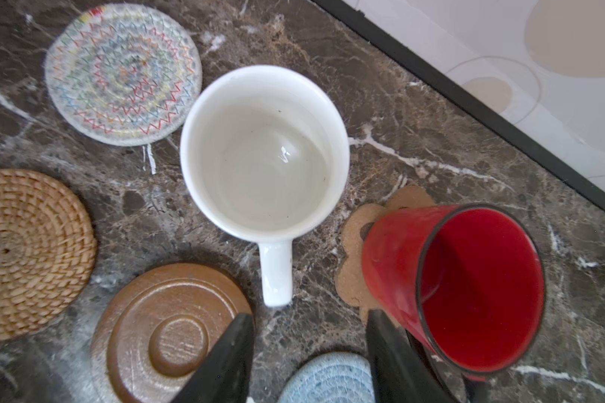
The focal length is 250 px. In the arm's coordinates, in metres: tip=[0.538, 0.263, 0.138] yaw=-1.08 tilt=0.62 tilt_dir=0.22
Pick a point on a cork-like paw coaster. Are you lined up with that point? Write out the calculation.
Cork-like paw coaster: pixel (356, 273)
Going straight down, the gripper lands at: (294, 294)
Offset right in the image ~ 0.064 m
Offset up in the image ~ -0.007 m, after correcting for the viewing angle (in raw pixels, the point is above the landing spot)
Image right, in the arm's axes = (cos(yaw), sin(yaw)) = (cos(-1.08), sin(-1.08)) = (0.471, -0.882)
Image up, in the arm's axes = (-sin(yaw), cos(yaw)) = (0.882, 0.471)
Move = offset right * image right + offset up * image up = 0.064 * (0.471, -0.882) + (-0.007) * (0.882, 0.471) = (0.024, -0.060) m
Goal = tip + move = (0.538, 0.263) + (0.024, -0.060) = (0.562, 0.203) m
Distance to move = sqrt(0.024**2 + (-0.060)**2) = 0.065 m
Lined up (within 0.02 m)? 0.065 >= 0.02, so no
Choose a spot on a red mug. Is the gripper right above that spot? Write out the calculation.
Red mug: pixel (453, 282)
Going straight down, the gripper lands at: (294, 294)
Offset right in the image ~ 0.139 m
Offset up in the image ~ -0.012 m, after correcting for the viewing angle (in raw pixels, the point is above the landing spot)
Image right, in the arm's axes = (cos(yaw), sin(yaw)) = (cos(-1.08), sin(-1.08)) = (0.471, -0.882)
Image up, in the arm's axes = (-sin(yaw), cos(yaw)) = (0.882, 0.471)
Move = offset right * image right + offset up * image up = 0.139 * (0.471, -0.882) + (-0.012) * (0.882, 0.471) = (0.055, -0.128) m
Goal = tip + move = (0.538, 0.263) + (0.055, -0.128) = (0.593, 0.135) m
Distance to move = sqrt(0.055**2 + (-0.128)**2) = 0.139 m
Lined up (within 0.02 m)? 0.139 >= 0.02, so no
